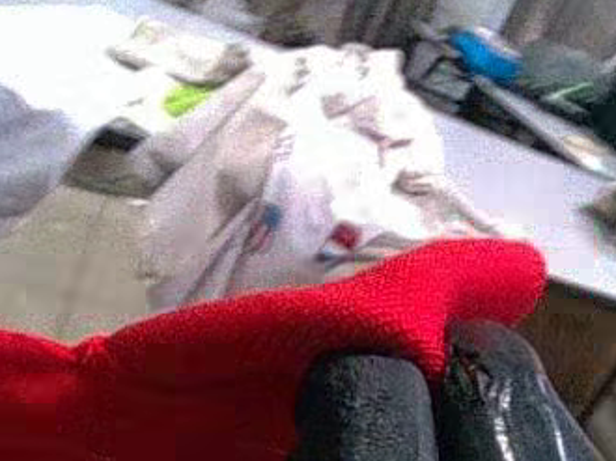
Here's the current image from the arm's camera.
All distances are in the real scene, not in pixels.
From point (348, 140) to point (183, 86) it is 19 centimeters.
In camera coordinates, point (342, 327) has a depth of 8 centimeters.
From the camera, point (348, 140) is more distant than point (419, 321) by 76 centimeters.
